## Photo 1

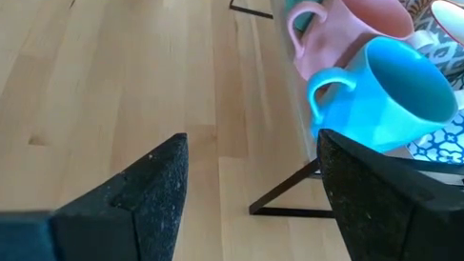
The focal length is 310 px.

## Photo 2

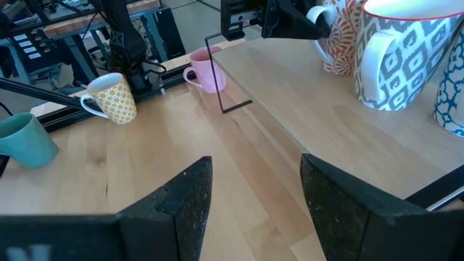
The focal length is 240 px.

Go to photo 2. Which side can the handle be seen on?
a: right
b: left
a
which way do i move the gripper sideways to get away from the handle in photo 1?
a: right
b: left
b
